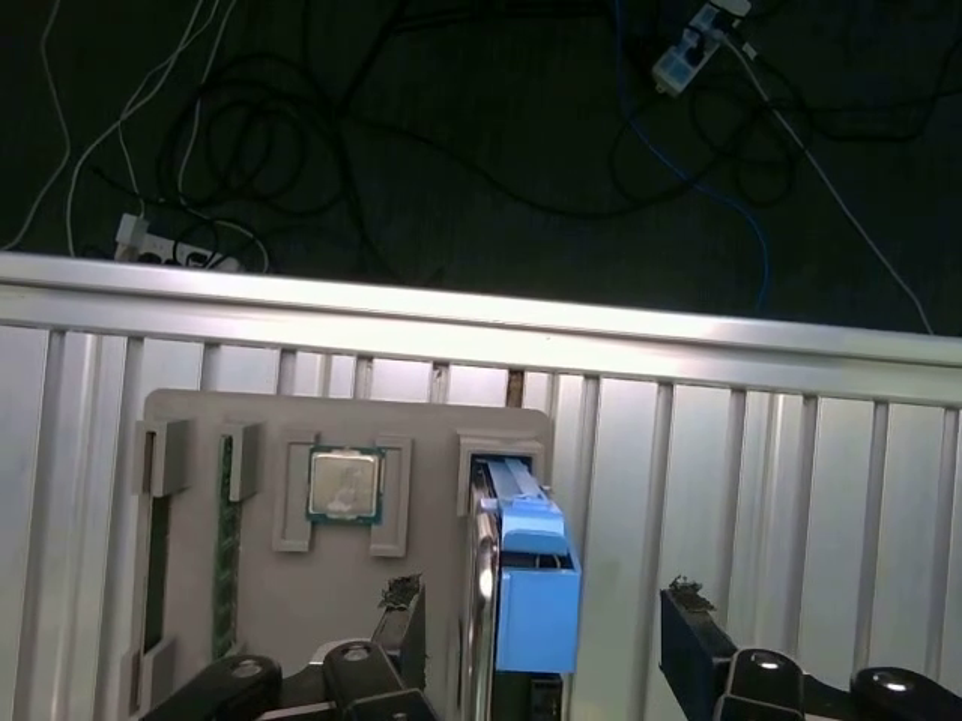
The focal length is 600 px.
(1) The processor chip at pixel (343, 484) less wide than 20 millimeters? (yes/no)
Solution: No
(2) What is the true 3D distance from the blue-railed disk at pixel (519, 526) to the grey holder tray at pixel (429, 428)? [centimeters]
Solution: ~15.6 centimeters
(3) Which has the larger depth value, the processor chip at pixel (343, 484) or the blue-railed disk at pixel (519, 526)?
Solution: The processor chip
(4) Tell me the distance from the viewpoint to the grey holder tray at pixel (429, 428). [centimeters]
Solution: ~30.2 centimeters
